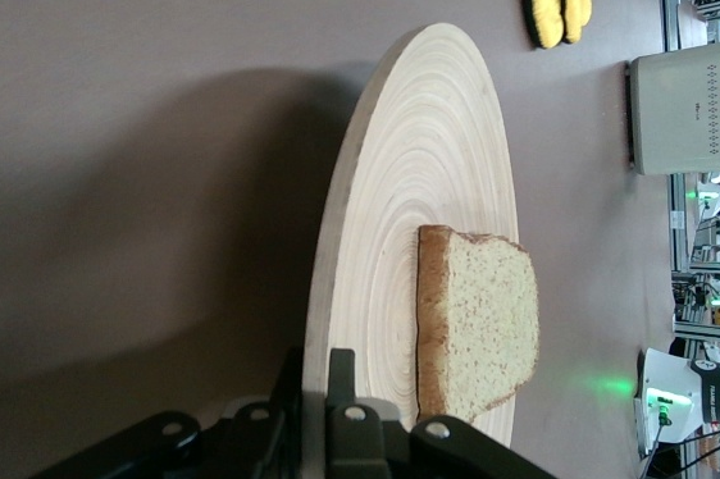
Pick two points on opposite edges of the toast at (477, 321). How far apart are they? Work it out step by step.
True size ~ 10.3 cm
Endpoints: (477, 235), (477, 416)
Size in pixels = 416 - 235 = 181 px
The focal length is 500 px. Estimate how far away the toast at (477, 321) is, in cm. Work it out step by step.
Depth = focal length * true size / size in pixels = 500 * 10.3 / 181 = 28.5 cm
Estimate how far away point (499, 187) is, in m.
0.337
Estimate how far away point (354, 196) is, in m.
0.161
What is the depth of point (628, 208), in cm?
101.8
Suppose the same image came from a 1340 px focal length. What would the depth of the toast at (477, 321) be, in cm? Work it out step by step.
Depth = focal length * true size / size in pixels = 1340 * 10.3 / 181 = 76.3 cm
